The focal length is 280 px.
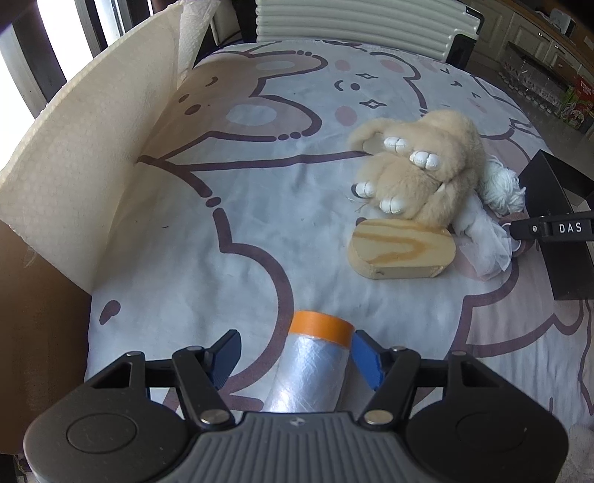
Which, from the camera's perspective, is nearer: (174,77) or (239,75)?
(174,77)

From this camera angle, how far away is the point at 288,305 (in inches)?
8.13

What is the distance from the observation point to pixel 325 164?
279 millimetres

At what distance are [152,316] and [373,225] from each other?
19.5cm

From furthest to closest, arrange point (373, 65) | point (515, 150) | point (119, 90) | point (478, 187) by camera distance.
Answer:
point (373, 65)
point (515, 150)
point (478, 187)
point (119, 90)

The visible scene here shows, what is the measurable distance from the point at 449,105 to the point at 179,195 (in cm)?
43.4

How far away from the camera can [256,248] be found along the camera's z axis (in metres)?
0.23

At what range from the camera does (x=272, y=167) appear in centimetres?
27.8

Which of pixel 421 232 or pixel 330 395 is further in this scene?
pixel 421 232

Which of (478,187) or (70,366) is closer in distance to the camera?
(70,366)

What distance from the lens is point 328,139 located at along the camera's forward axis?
30.1 cm

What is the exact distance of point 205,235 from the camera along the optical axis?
239 mm

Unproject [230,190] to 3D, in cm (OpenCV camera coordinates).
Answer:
(-6.5, -5.1, 26.4)

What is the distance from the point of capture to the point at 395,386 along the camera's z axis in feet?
0.23

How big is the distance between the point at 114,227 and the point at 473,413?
31.9 cm

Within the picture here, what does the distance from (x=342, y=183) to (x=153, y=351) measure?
0.23 m

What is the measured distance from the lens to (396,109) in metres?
0.34

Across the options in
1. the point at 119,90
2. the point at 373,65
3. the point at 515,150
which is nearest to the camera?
the point at 119,90

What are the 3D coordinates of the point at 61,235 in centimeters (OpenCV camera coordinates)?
(-19.4, -1.1, 16.7)

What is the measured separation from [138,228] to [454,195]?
29.6 cm

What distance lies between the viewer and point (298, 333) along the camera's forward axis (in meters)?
0.17

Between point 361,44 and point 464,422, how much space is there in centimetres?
62.2

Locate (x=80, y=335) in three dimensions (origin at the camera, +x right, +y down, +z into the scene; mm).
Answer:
(-210, 83, 196)
